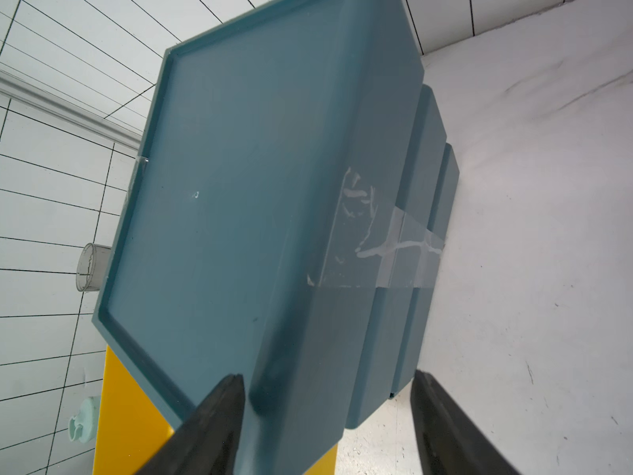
Pixel [45, 129] closer than 10 inches to the lens?
Options: Yes | No
No
How much distance lies between pixel [58, 249] and the blue-grey cabinet located at [244, 185], point to point?
Options: 85.6 inches | 48.3 inches | 15.4 inches | 27.3 inches
27.3 inches
In terms of distance to the camera, which is greater: the blue-grey cabinet located at [244, 185] or pixel [591, 61]?
Options: the blue-grey cabinet located at [244, 185] | pixel [591, 61]
pixel [591, 61]
Distance of pixel [383, 238] from the lens?
Options: 5.6 inches | 1.2 inches | 2.6 inches
5.6 inches
